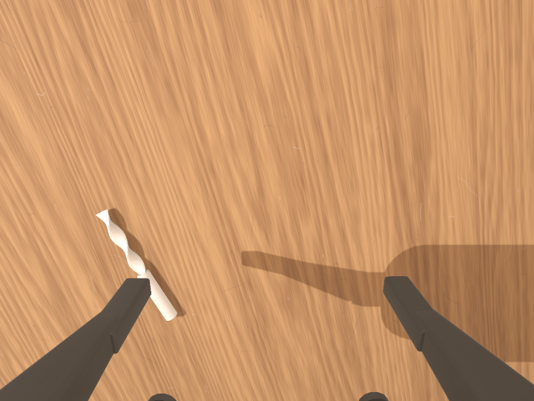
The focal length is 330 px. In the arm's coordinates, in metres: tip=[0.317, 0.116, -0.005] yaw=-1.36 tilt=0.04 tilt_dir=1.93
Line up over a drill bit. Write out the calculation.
Drill bit: at (139, 266)
Where the gripper would land: (269, 239)
Error right in the image ≈ -0.062 m
Error up in the image ≈ -0.012 m
Image right, in the arm's axes = (cos(yaw), sin(yaw)) = (cos(-1.36), sin(-1.36)) = (0.209, -0.978)
Image up, in the arm's axes = (-sin(yaw), cos(yaw)) = (0.978, 0.209)
Move = error right · image right + error up · image up = -0.062 · (0.209, -0.978) + (-0.012) · (0.978, 0.209) = (-0.025, 0.058) m
Target = tip + move = (0.317, 0.116) + (-0.025, 0.058) = (0.292, 0.174) m
Distance to move = √((-0.025)² + 0.058²) = 0.063 m
Lined up before the move (within 0.02 m)? 0.063 ≥ 0.02, so no
